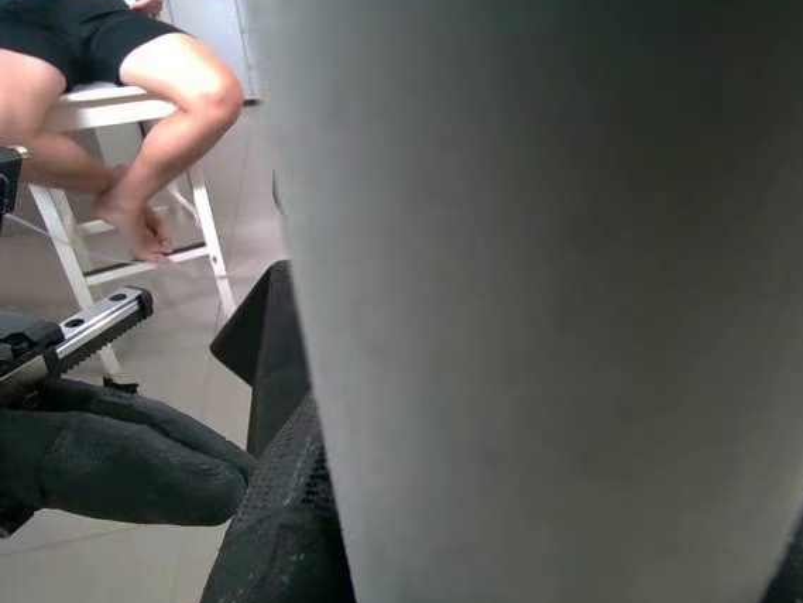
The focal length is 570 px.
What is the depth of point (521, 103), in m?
0.04
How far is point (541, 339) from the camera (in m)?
0.05
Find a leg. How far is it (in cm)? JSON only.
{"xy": [174, 67], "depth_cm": 102.2}
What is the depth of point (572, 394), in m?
0.05
